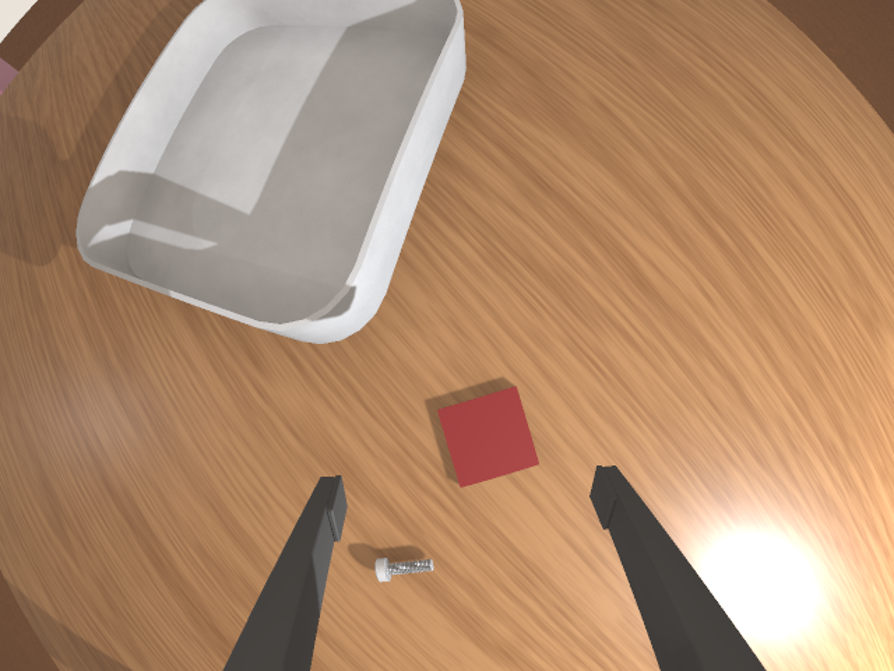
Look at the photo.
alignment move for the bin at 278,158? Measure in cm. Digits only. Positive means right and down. -12.6, -11.0
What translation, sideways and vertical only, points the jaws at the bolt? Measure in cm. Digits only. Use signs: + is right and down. -3.5, +12.2
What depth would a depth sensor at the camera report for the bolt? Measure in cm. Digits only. 24.0
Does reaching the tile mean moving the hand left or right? right
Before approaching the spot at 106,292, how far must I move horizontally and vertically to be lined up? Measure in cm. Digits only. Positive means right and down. -28.9, -2.2
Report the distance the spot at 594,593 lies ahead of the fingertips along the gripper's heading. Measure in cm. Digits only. 4.6
